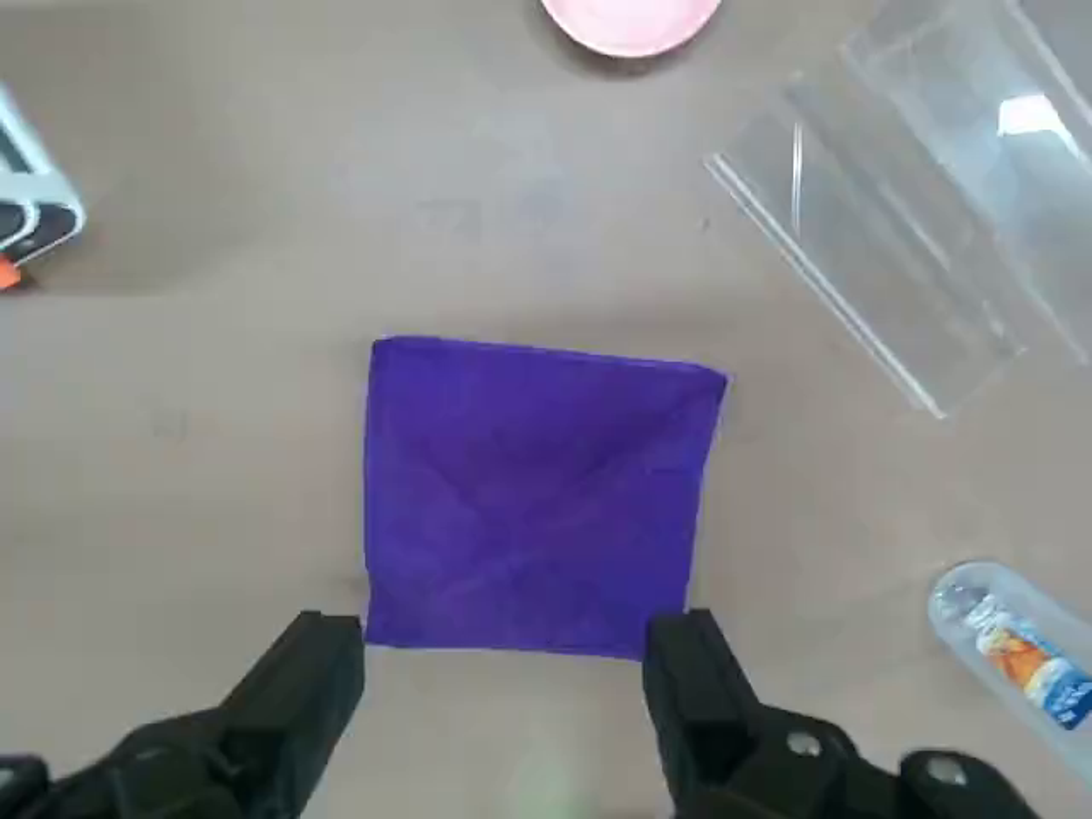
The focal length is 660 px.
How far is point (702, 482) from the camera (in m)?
0.573
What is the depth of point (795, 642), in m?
0.623
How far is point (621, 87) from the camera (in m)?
0.489
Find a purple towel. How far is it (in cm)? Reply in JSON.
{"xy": [533, 476], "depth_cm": 56.7}
